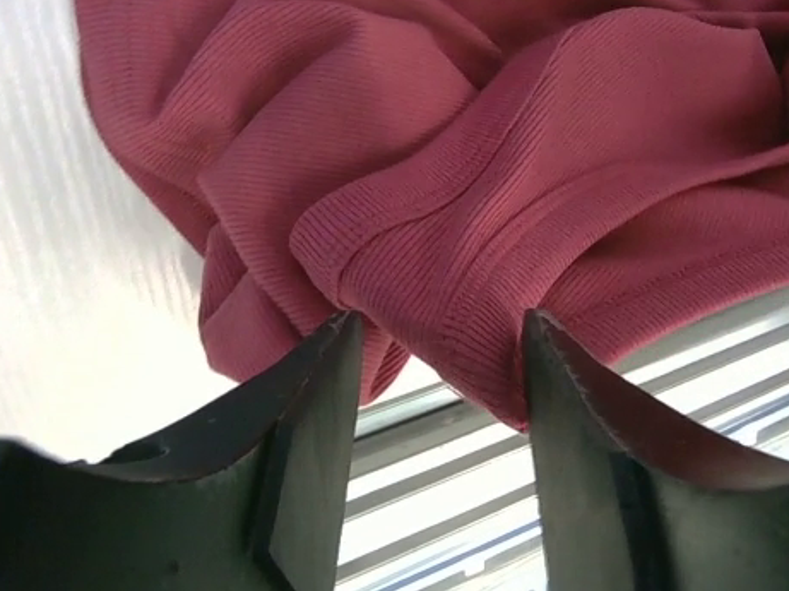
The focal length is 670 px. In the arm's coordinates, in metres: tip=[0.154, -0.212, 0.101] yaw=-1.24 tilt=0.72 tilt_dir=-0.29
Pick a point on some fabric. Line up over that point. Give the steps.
Fabric: at (444, 79)
Going straight down, the gripper lands at: (439, 325)
Offset right in the picture: about 0.026 m
Offset up in the picture: about 0.049 m
Picture right, in the arm's axes = (cos(yaw), sin(yaw)) = (cos(-1.24), sin(-1.24)) = (0.325, -0.946)
Picture up, in the arm's axes = (-sin(yaw), cos(yaw)) = (0.946, 0.325)
Move = offset right * picture right + offset up * picture up = 0.026 * (0.325, -0.946) + 0.049 * (0.946, 0.325) = (0.055, -0.009) m
New position = tip + move = (0.154, -0.212) + (0.055, -0.009) = (0.209, -0.221) m
Length of the move = sqrt(0.055^2 + (-0.009)^2) = 0.056 m
Lined up before moving (within 0.02 m)? 0.056 >= 0.02, so no
